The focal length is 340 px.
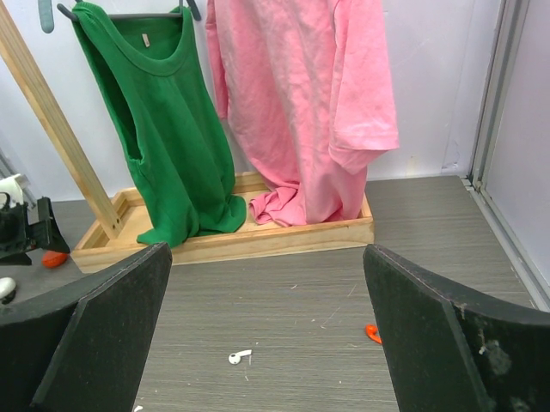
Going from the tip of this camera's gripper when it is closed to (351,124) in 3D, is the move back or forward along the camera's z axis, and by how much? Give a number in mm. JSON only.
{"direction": "forward", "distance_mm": 232}

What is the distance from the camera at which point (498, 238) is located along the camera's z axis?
552 mm

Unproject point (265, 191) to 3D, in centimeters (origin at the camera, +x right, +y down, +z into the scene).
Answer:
(-1.0, -4.1, 77.4)

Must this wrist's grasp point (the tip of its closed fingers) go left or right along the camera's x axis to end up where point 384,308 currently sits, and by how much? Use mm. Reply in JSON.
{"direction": "right", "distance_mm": 44}

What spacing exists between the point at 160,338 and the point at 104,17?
0.436 metres

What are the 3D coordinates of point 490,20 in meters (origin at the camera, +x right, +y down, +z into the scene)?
(0.379, -0.327, 0.575)

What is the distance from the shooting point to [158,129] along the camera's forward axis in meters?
0.497

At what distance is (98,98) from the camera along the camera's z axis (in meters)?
0.778

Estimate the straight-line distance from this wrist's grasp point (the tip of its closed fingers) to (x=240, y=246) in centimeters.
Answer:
45.9

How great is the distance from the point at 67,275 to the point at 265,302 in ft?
1.389

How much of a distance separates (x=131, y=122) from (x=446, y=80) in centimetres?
57.2

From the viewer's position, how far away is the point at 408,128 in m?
0.703

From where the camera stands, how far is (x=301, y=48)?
1.493 feet

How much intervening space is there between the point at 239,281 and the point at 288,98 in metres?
0.309

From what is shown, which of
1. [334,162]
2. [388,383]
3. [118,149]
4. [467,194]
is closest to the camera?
[388,383]

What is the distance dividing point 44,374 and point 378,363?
1.401ft

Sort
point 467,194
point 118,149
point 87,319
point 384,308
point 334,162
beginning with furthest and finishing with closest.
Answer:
point 118,149
point 467,194
point 334,162
point 384,308
point 87,319

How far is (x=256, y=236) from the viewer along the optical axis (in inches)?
23.14

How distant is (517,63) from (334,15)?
15.71 inches

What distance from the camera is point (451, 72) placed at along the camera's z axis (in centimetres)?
63.2

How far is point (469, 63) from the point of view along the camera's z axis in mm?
619

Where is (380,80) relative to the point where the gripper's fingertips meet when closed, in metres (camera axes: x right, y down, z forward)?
(0.121, -0.158, 0.213)

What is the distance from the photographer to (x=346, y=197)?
552 millimetres

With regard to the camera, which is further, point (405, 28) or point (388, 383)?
point (405, 28)

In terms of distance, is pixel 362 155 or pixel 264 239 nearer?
pixel 362 155

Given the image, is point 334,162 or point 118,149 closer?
point 334,162

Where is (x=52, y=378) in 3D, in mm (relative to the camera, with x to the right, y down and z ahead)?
(-47, 36, 72)
